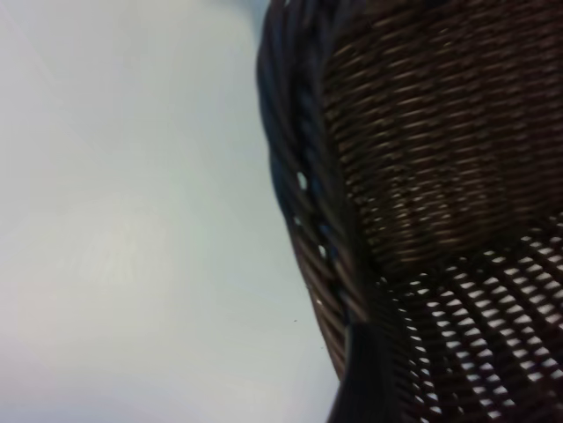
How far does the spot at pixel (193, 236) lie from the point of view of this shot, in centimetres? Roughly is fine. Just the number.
24
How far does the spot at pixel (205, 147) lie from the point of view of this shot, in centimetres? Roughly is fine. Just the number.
22
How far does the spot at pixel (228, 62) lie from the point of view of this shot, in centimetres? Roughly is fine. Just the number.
21
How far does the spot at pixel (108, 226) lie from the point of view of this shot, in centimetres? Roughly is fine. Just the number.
23
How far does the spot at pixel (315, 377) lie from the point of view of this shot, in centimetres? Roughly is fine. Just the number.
29
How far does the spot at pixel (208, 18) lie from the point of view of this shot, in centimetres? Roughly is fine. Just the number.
20
